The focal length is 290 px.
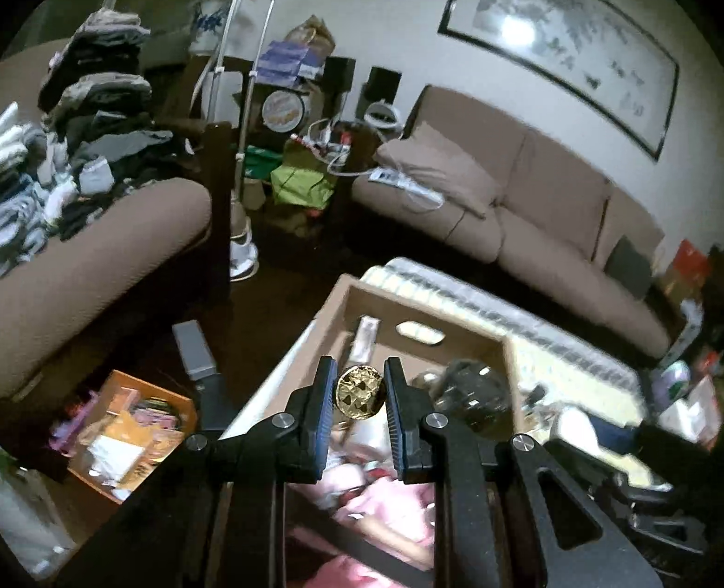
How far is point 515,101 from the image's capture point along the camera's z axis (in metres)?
1.20

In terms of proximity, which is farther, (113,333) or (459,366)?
(113,333)

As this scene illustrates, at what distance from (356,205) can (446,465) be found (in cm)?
110.9

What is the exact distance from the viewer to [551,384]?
421mm

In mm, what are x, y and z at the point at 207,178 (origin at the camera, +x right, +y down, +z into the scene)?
(-390, -293, 608)

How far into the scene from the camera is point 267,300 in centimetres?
98.3

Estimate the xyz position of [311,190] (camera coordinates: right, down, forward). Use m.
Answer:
(-0.211, -0.437, 1.148)

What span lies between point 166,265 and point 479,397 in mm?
671

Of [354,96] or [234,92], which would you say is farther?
[354,96]

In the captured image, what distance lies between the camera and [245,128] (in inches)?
34.51

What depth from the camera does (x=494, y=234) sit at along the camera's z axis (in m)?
0.99

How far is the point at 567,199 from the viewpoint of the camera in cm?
122.5

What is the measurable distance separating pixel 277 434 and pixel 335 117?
1.75 m

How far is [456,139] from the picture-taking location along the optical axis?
1288 millimetres

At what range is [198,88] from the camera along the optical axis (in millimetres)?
623

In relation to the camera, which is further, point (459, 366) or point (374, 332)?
point (374, 332)

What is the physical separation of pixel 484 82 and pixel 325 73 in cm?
90.0

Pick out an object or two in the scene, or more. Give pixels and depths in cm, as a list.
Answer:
- small gold foil ball [361, 398]: 11.5 cm
